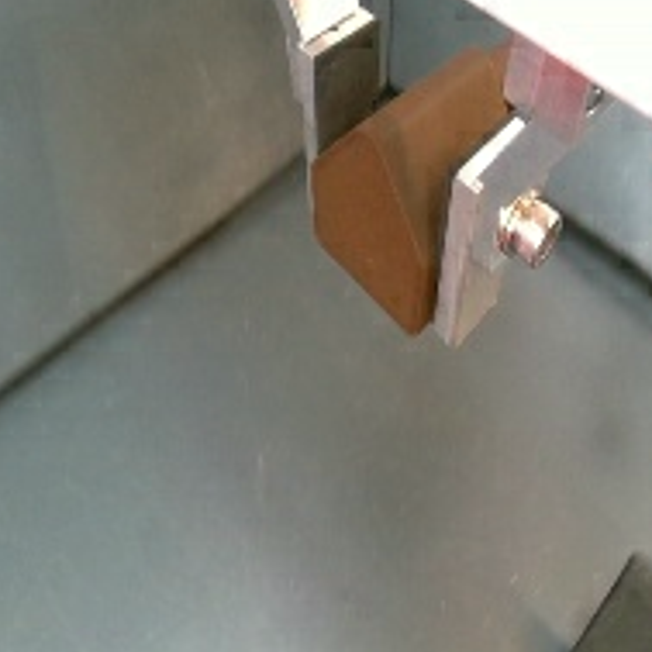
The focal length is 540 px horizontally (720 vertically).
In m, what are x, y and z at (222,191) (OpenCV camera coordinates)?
(-0.050, -0.049, 0.269)

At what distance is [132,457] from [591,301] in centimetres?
21.1

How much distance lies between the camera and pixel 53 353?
23.7 cm

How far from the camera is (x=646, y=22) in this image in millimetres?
65

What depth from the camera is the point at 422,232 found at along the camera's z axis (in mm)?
126

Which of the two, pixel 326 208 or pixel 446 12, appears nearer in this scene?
pixel 326 208

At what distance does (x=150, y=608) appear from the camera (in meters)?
0.187

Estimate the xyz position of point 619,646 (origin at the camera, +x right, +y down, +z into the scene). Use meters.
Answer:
(0.089, 0.073, 0.155)

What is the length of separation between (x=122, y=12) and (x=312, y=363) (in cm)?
14.1

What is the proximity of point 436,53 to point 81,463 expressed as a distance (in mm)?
240

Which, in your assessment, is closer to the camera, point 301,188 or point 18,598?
point 18,598

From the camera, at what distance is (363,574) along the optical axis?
0.191 m

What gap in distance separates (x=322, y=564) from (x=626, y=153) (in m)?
0.203

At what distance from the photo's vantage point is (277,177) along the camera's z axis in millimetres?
290

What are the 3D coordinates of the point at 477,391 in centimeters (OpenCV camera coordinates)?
(6.5, 2.1, 22.8)

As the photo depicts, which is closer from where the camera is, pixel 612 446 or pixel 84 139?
pixel 612 446

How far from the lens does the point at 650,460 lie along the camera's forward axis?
0.210 meters

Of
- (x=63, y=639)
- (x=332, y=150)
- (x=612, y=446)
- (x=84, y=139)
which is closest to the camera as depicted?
(x=332, y=150)

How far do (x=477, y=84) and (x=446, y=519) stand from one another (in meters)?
0.120

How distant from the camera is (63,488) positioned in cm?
20.9

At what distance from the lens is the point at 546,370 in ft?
0.761

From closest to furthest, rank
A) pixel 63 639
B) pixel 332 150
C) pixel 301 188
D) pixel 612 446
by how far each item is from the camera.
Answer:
pixel 332 150
pixel 63 639
pixel 612 446
pixel 301 188

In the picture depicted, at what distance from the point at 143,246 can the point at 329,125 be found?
0.451ft
